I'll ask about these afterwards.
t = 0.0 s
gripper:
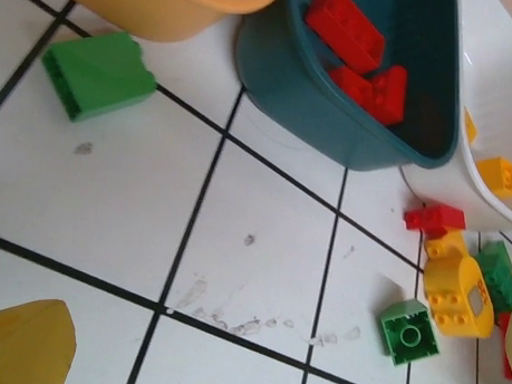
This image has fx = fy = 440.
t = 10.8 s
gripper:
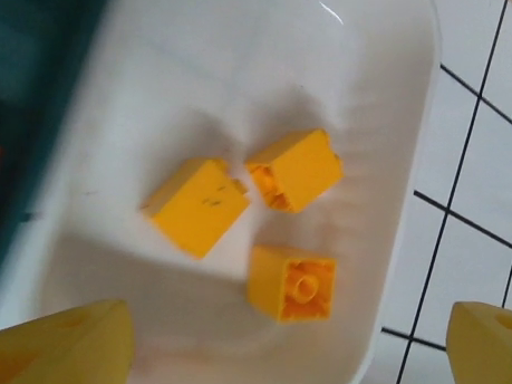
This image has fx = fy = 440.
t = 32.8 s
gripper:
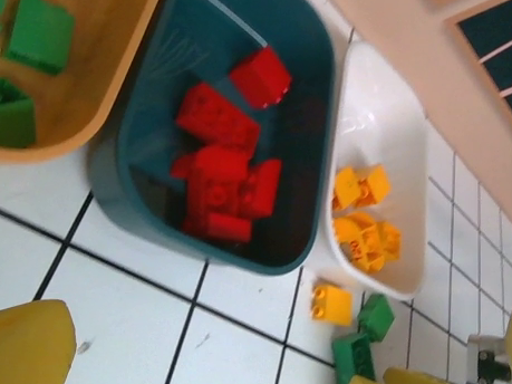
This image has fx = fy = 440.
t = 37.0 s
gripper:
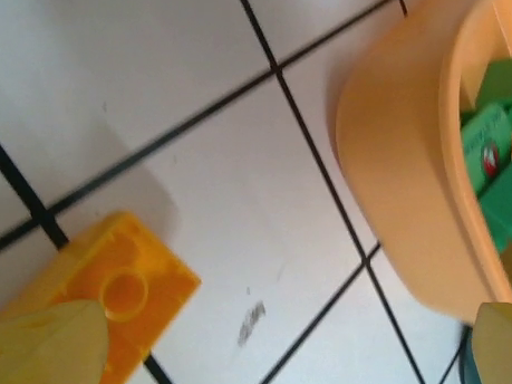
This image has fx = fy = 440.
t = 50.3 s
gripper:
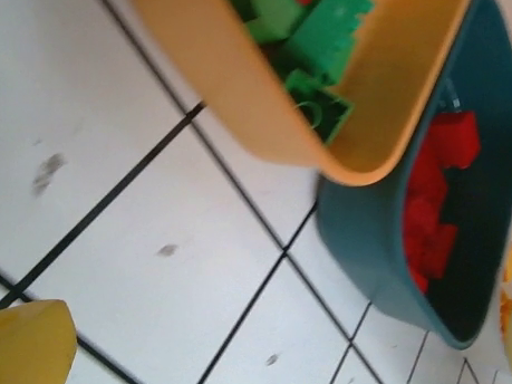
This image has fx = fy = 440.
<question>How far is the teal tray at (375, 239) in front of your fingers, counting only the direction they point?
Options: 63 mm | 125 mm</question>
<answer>125 mm</answer>
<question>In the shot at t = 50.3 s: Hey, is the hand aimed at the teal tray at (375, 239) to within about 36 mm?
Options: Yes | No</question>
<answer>No</answer>
